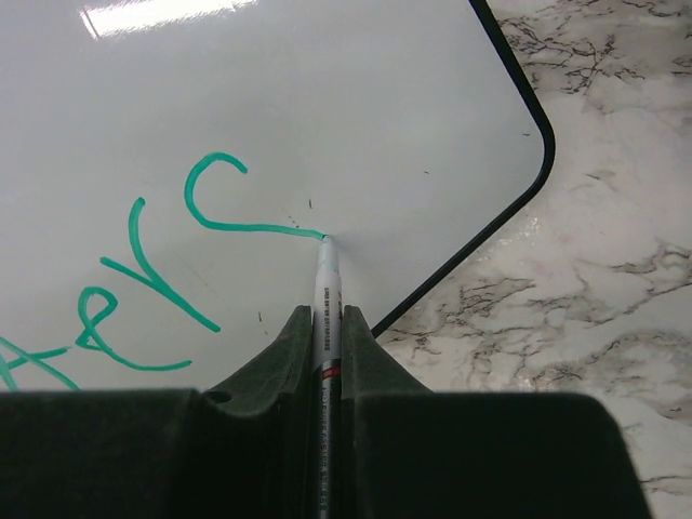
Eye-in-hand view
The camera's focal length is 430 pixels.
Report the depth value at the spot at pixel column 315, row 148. It's about 16.9 cm away.
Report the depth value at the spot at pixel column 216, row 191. It's about 16.8 cm away.
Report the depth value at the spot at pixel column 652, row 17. It's about 22.3 cm away.
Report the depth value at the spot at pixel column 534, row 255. It's about 22.7 cm away.
